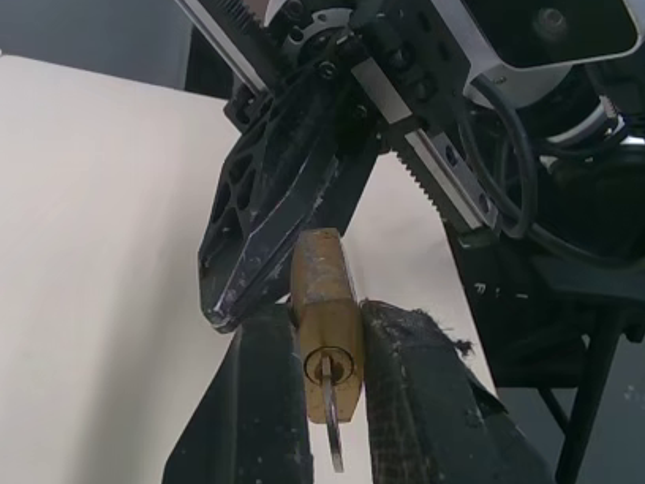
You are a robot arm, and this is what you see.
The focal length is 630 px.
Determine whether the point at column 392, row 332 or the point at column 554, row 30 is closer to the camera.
The point at column 392, row 332.
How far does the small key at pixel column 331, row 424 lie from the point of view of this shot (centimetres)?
10.3 cm.
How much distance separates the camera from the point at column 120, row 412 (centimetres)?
27.3 cm.
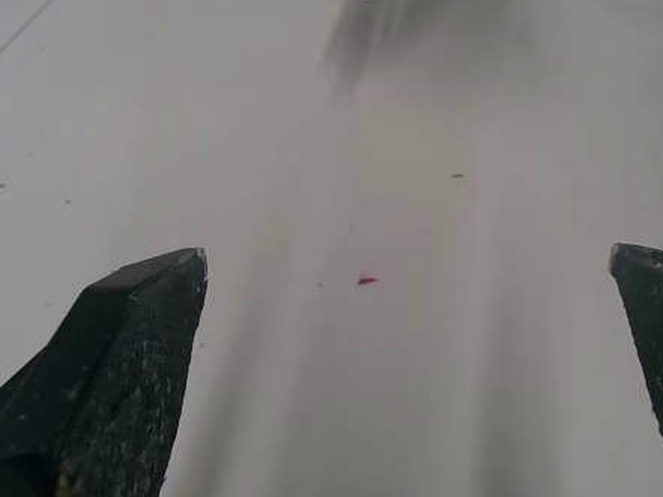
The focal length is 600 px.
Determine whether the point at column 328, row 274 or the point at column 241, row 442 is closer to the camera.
The point at column 241, row 442.
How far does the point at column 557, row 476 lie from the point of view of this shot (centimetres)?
16.1 cm.
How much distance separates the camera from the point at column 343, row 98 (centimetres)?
25.5 cm.
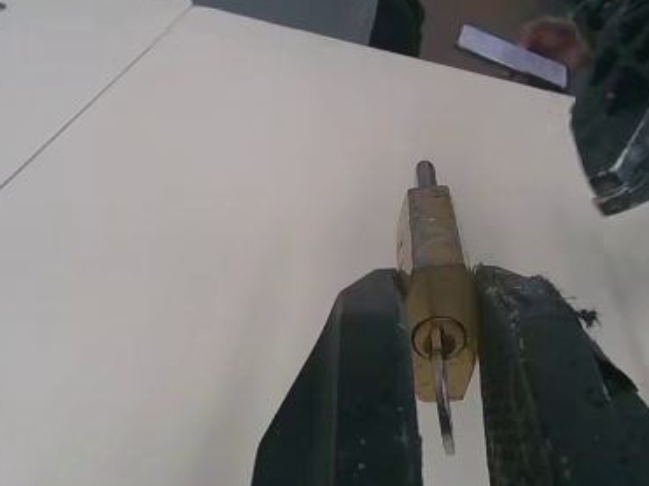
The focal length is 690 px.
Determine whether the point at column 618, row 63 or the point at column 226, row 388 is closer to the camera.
The point at column 618, row 63.
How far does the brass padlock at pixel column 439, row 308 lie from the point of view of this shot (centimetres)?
9.6 cm.
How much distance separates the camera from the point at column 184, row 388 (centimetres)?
28.1 cm.
